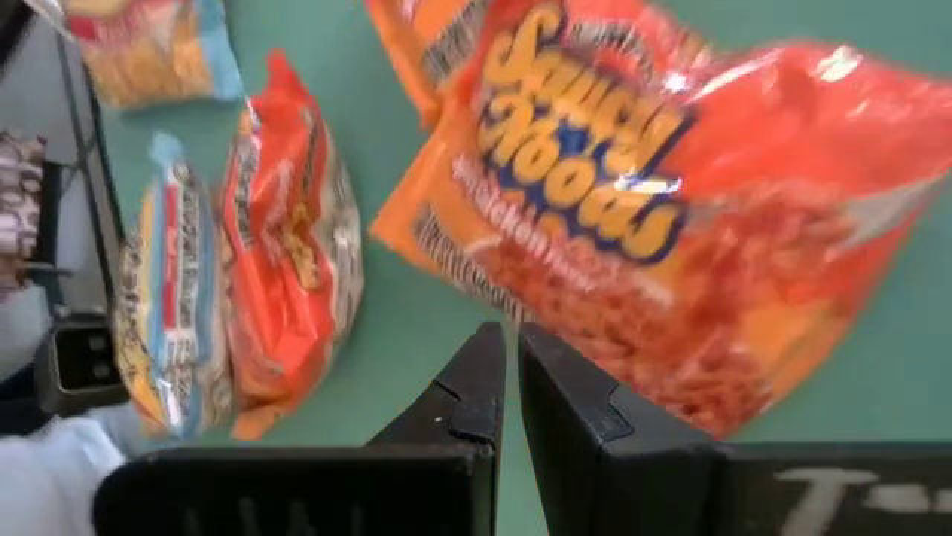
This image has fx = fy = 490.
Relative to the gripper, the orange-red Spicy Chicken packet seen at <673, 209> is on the right.
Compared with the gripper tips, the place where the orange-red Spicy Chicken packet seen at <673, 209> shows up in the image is higher.
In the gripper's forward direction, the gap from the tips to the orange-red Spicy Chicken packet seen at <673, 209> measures 0.023m.
